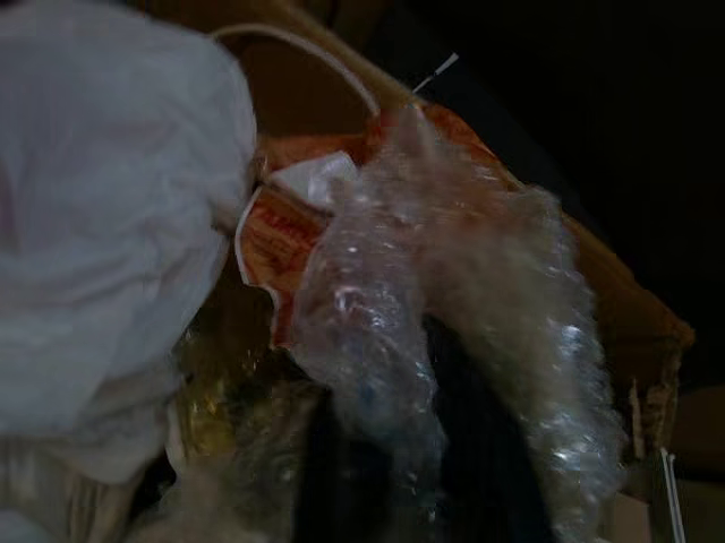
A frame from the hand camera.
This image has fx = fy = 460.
How far is point <494, 404> from where the picture was taken in millimeters? ~82 mm
How much greater is the camera distance to point <382, 183> than to point <418, 424> in millimeters? ~36 mm
Can you measure point <521, 459> to point <382, 183> in millimeters? ~69 mm
how far away is point <521, 459> from the camera in this shot
Give it in millimeters. ~76 mm
please estimate depth for point <429, 321>
Give it in millimeters. ~97 mm
